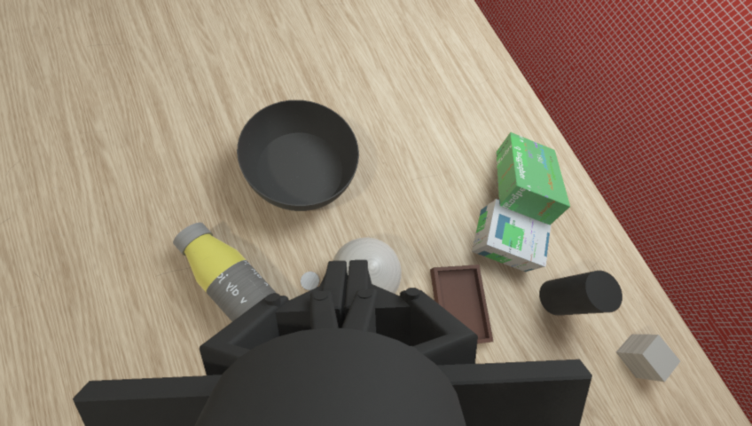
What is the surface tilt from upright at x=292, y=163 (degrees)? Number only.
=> 90
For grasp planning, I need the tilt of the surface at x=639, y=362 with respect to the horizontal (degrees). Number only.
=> 90
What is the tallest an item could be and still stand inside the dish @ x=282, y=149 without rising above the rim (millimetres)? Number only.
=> 41
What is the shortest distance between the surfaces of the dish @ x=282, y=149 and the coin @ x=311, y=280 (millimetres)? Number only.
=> 60
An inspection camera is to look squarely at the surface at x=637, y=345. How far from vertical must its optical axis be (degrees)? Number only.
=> 90
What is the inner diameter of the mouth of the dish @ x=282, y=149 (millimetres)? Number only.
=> 113
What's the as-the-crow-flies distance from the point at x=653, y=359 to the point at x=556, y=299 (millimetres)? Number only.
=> 112
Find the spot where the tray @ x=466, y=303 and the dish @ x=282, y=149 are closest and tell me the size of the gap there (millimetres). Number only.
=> 122
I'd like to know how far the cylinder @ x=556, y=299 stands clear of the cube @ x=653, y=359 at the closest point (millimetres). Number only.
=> 67
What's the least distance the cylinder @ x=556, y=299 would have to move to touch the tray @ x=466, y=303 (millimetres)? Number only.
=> 72
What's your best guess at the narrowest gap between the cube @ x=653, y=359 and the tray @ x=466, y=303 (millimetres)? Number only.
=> 152
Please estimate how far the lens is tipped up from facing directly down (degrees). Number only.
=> 22
